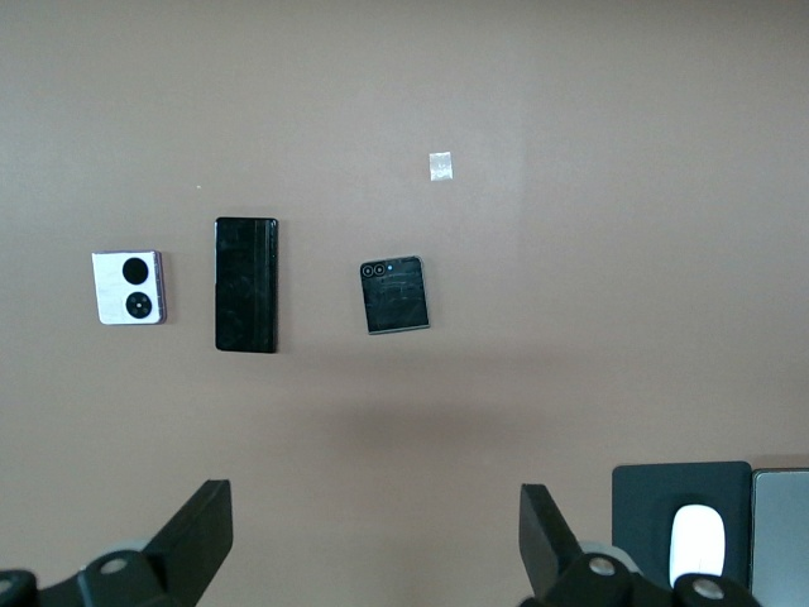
[INFO] true length of the black phone at (245, 239): 16 cm
[INFO] the black phone at (245, 239) width (real): 7 cm
